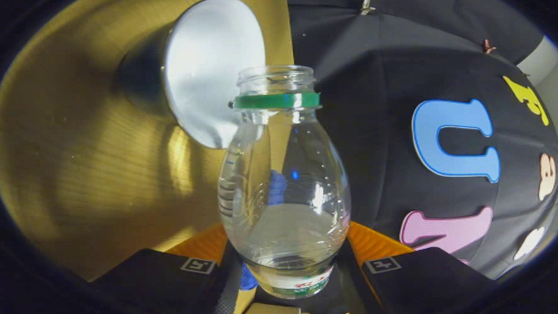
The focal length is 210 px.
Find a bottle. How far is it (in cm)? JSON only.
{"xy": [285, 191], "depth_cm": 8.3}
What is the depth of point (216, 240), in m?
0.11
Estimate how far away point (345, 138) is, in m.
0.66
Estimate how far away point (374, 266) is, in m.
0.07
